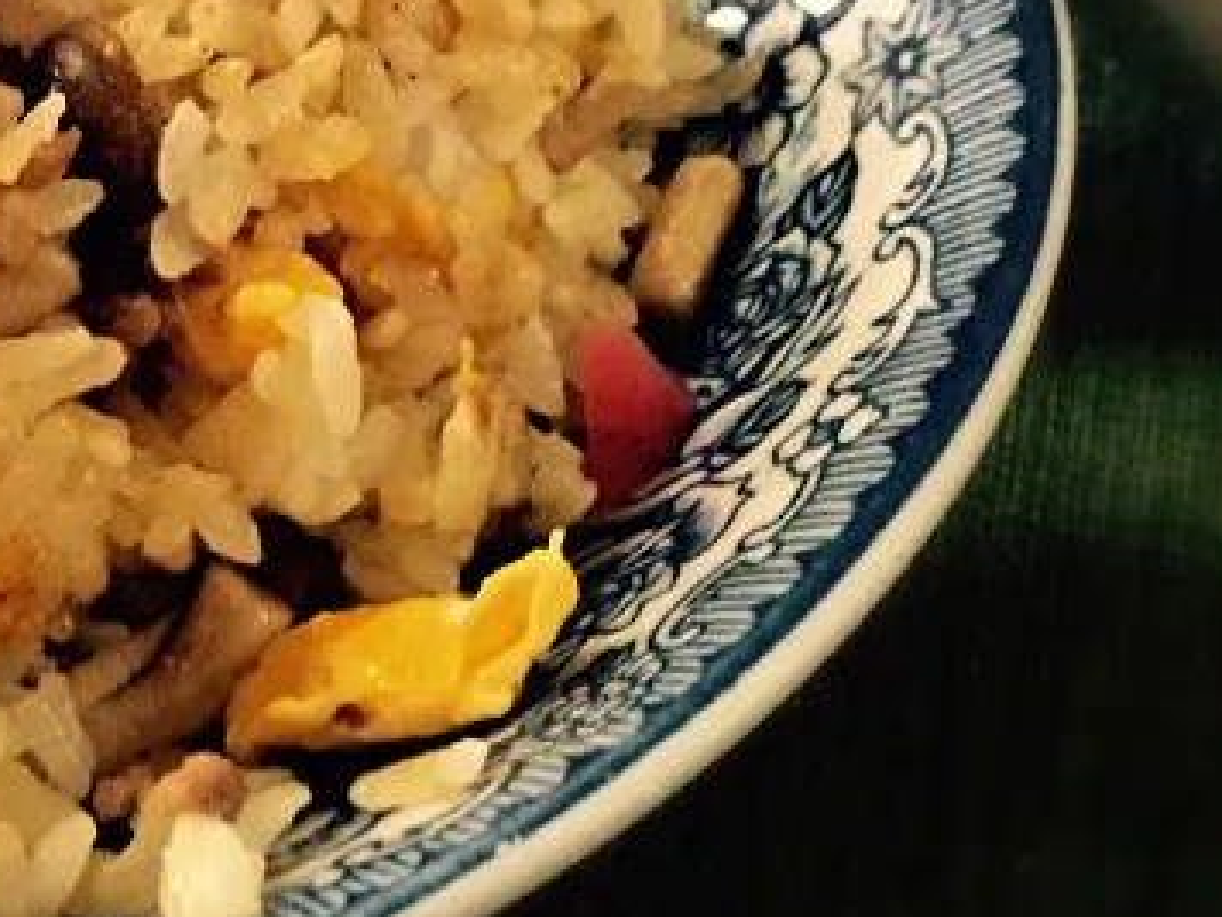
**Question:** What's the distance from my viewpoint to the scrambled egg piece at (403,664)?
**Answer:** 13.1 inches

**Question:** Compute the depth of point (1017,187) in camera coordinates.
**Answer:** 13.3 inches

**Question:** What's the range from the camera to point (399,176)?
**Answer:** 14.4 inches

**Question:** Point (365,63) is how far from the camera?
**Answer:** 14.5 inches

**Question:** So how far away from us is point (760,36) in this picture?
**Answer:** 15.5 inches

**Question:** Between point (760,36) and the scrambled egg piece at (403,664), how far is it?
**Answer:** 3.5 inches

